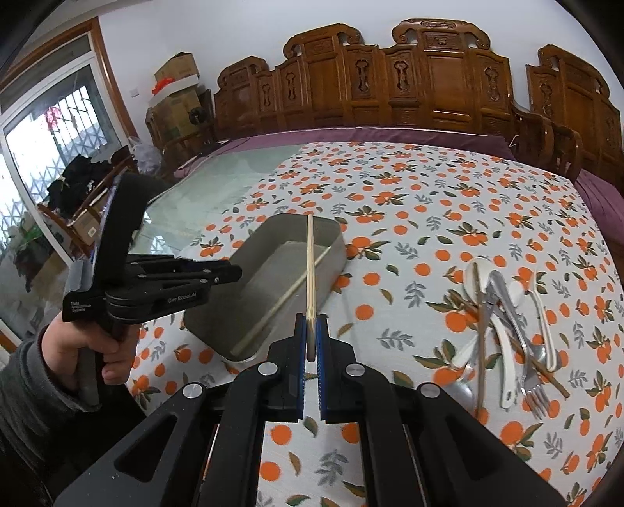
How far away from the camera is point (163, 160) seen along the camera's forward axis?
154.1 cm

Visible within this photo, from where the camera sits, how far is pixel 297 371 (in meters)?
0.081

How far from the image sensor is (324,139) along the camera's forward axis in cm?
109.5

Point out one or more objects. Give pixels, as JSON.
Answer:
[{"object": "grey metal tray", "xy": [335, 238]}]

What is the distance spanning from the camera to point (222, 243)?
42.9 centimetres

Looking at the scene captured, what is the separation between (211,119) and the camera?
1664 millimetres

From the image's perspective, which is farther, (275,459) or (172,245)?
(172,245)

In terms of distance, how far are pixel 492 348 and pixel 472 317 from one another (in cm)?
4.4

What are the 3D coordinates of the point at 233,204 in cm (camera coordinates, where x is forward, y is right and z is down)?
(53.0, -18.1, -13.7)

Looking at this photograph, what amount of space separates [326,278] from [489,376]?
0.213 metres

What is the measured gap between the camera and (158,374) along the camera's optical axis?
0.254 meters

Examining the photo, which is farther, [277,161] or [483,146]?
[483,146]

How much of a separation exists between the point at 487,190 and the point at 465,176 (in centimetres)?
6.3

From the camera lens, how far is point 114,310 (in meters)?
0.118

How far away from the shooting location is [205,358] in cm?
26.1

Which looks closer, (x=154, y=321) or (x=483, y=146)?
(x=154, y=321)

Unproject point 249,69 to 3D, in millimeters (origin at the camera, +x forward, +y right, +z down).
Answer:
(1284, -448, -1409)

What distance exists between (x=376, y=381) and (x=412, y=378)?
0.527 feet
